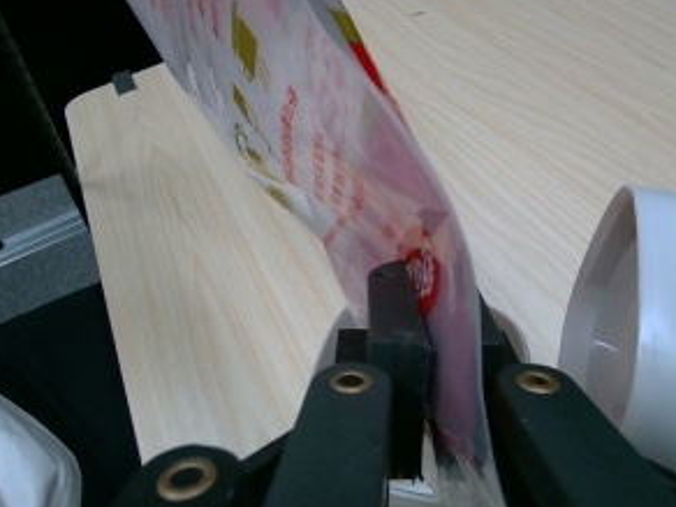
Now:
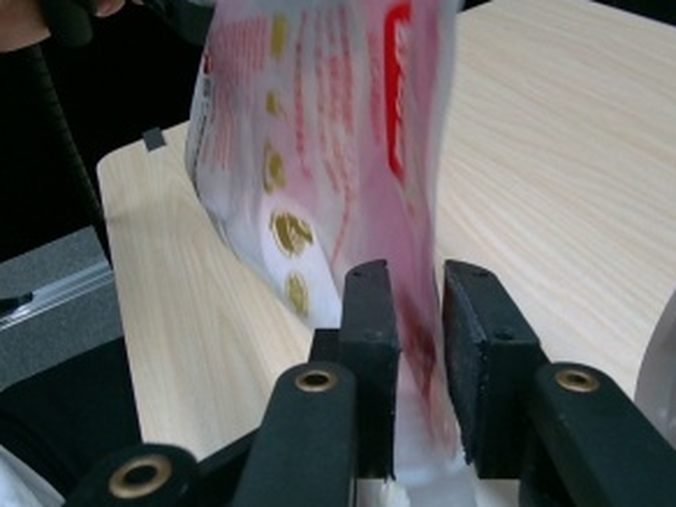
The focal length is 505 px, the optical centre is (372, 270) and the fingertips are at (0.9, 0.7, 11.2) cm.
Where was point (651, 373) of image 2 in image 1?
[578, 306]
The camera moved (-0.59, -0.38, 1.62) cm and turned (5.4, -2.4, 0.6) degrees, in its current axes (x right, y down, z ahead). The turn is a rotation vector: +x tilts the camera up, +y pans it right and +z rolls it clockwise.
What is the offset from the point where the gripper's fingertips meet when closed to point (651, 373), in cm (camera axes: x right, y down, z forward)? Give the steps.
Same point in image 1: (578, 306)
Lens distortion: small
Without the rotation = (578, 306) rotated by (-5.4, 2.4, -0.6) degrees = (606, 353)
Disparity in x = 606 - 651 = -45 px
Pixels from centre = 606 - 372 = 234 px
Depth = (focal length · move right - pixels from centre · move ahead) / disparity = (505 · (-0.59) - 234 · 1.62) / (-45) = (-297.95 - 379.08) / (-45) = -677.03 / (-45) = 15.0 cm
Right of the camera = (x - centre x) · depth / focal length = (651 - 372) · 15.0 / 505 = 8.3 cm
Down from the camera = (y - centre y) · depth / focal length = (373 - 270) · 15.0 / 505 = 3.1 cm
From the fingertips = (right, down, depth) - fingertips = (8.3, 3.1, 15.0) - (0.9, 0.7, 11.2) = (7.4, 2.4, 3.8) cm
Between the fingers? no
